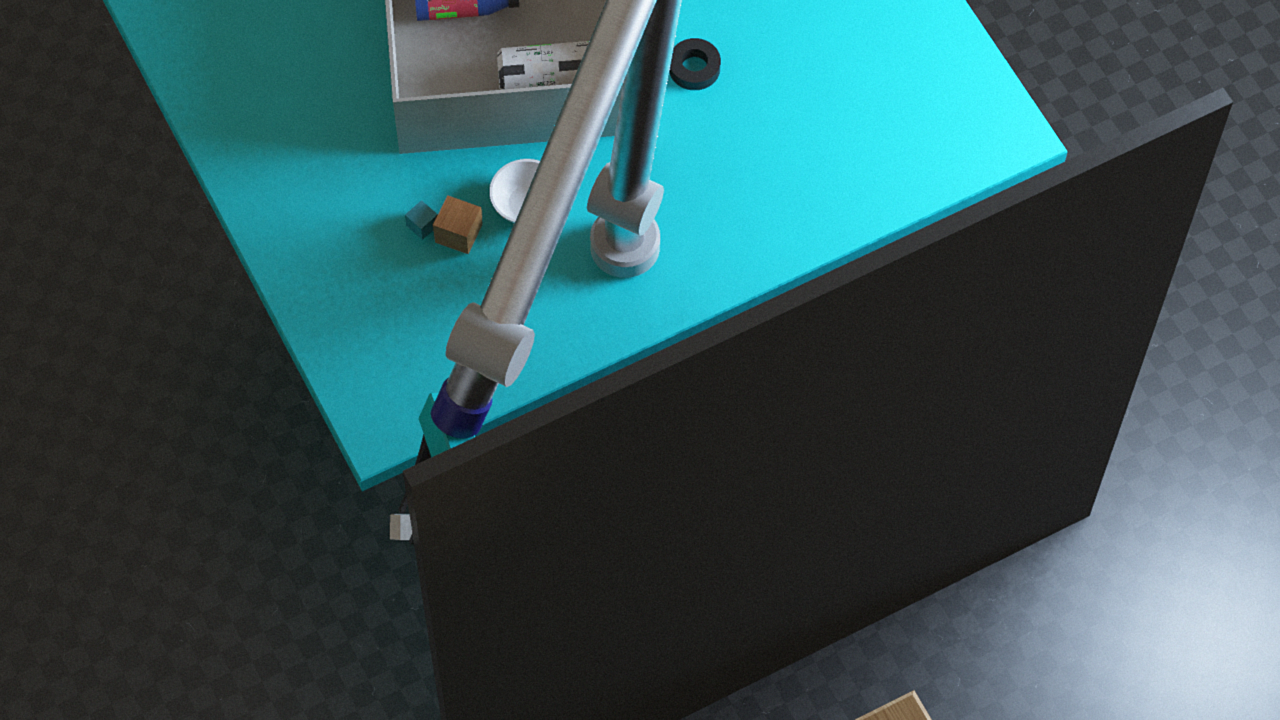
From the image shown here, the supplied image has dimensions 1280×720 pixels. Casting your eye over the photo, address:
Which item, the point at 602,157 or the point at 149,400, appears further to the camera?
the point at 149,400

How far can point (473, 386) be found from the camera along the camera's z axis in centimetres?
306.0

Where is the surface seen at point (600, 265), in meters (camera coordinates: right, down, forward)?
(-0.046, -0.111, 3.587)

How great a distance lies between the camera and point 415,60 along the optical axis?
3721 millimetres

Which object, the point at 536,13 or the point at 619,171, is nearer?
the point at 619,171

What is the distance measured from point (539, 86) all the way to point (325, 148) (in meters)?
0.267

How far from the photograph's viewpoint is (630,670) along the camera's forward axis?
3.799m

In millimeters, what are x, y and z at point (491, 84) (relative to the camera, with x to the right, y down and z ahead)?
(-180, -334, 3707)

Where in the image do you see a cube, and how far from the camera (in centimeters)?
(457, 224), 357.5 centimeters

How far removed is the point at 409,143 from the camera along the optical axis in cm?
364.7

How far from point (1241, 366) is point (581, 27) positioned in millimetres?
1150

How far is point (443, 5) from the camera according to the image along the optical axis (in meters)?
3.713

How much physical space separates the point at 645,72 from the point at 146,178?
4.357ft

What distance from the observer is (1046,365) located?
11.847 feet

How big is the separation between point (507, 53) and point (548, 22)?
4.44 inches

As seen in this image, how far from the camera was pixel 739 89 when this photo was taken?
370.9 centimetres

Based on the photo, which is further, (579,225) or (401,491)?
(401,491)

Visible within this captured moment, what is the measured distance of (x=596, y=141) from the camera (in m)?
3.078
